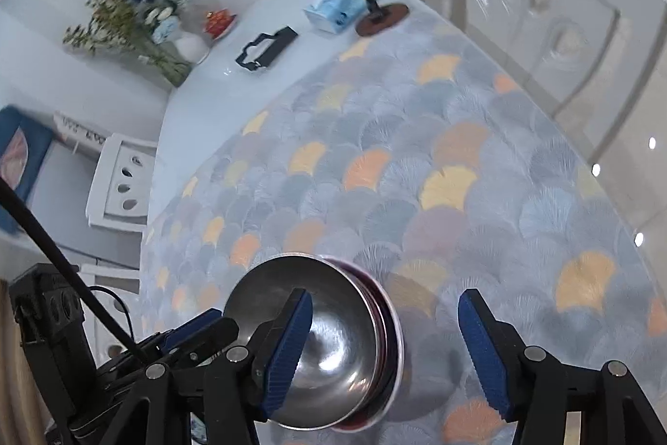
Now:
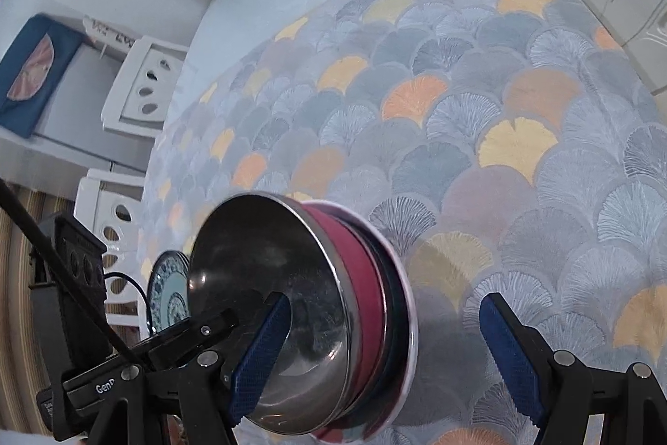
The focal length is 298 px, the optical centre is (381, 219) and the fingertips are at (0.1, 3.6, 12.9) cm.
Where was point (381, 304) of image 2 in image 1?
[380, 319]
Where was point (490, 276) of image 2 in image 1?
[449, 285]
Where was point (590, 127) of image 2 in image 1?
[499, 158]
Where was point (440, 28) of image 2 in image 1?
[376, 108]
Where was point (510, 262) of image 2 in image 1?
[461, 272]
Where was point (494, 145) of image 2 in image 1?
[431, 191]
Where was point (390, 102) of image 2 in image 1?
[349, 176]
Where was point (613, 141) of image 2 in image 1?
[518, 162]
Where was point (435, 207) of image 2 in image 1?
[398, 247]
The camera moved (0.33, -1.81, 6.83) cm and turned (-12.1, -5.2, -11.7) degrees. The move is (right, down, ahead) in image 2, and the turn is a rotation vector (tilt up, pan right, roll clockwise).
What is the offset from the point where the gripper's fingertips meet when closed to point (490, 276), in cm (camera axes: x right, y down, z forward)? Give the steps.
Match in image 1: (449, 285)
Lens distortion: small
Corrected for the turn = (449, 285) rotated by (12.1, 5.2, 11.7) degrees = (467, 237)
Shift in y = 237 - 276 = -39 px
Pixels from centre = 237 - 219 = 18 px
Depth = (focal length * move down - pixels from centre * move ahead) / shift = (298 * (-1.81) - 18 * 6.83) / (-39) = (-539.38 - 122.94) / (-39) = -662.32 / (-39) = 17.0 cm
Right of the camera: about 6.7 cm
Down from the camera: about 3.4 cm
Offset = (right, down, depth) - fingertips = (6.7, 3.4, 17.0) - (0.1, 3.6, 12.9) = (6.6, -0.2, 4.1) cm
Would the fingertips close on that exact spot? no
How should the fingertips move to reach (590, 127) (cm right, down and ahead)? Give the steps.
Match in image 1: (499, 158)
Lens distortion: too large to triangulate
Estimated depth: about 15.5 cm
Right of the camera: about 13.9 cm
Down from the camera: about -6.1 cm
Offset = (right, down, depth) - fingertips = (13.9, -6.1, 15.5) - (0.1, 3.6, 12.9) = (13.8, -9.7, 2.6) cm
Would the fingertips close on that exact spot? no
